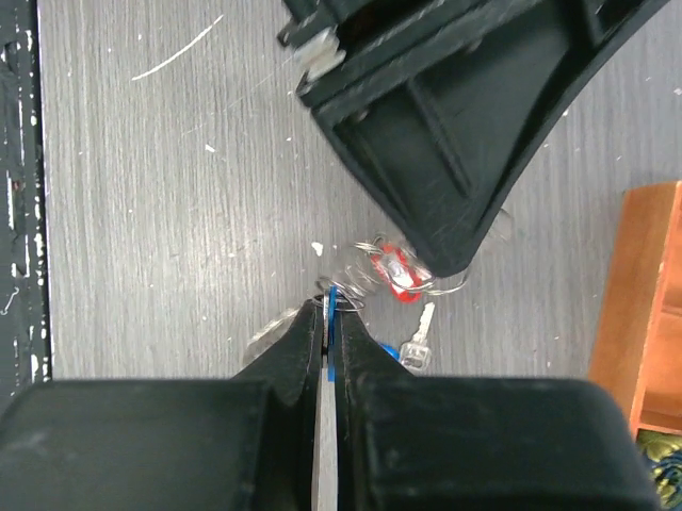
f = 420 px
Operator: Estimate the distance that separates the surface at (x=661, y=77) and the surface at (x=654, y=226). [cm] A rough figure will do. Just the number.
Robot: 14
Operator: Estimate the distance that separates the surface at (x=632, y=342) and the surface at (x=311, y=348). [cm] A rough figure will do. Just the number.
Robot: 30
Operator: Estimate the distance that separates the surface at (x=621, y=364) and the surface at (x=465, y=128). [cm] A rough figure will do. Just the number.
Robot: 28
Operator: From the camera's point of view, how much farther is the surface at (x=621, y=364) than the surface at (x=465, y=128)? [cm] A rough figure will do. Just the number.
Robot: 19
